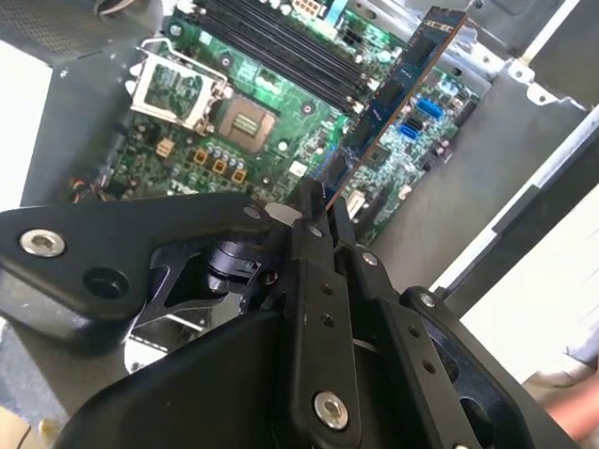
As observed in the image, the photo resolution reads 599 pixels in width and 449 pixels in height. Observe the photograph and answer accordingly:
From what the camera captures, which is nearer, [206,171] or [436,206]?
[436,206]

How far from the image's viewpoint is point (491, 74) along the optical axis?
33.5 centimetres

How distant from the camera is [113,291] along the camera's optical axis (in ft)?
0.233

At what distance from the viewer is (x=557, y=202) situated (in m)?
0.214

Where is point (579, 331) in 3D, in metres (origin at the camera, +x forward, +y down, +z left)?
(0.505, 0.129, -0.339)

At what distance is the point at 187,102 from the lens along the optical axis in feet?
1.139

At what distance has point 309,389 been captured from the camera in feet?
0.213

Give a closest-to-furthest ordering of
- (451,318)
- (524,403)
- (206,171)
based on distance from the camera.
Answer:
(524,403) → (451,318) → (206,171)

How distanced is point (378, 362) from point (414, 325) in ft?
0.039

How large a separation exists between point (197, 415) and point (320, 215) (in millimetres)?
88

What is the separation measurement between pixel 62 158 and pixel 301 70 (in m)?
0.183

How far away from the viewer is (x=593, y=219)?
0.415 metres

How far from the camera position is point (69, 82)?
0.227 meters

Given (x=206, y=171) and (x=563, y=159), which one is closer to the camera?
(x=563, y=159)

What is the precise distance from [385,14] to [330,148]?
0.113 metres

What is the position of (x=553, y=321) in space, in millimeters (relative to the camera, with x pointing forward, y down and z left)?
(494, 115, -301)

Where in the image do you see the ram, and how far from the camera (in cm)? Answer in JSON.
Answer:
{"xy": [405, 84], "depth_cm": 13.5}

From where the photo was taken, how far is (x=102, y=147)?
34.7cm
